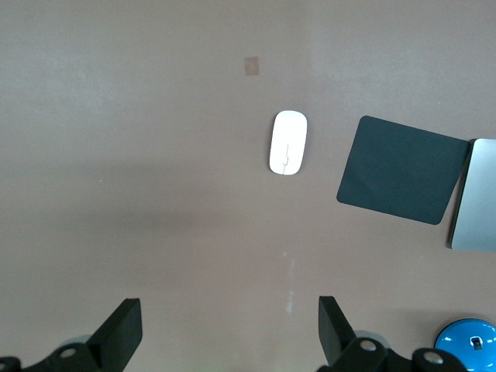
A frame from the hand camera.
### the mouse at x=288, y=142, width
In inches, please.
2.3 inches

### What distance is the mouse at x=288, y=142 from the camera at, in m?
0.524 meters

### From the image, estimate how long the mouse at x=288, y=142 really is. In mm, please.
111 millimeters

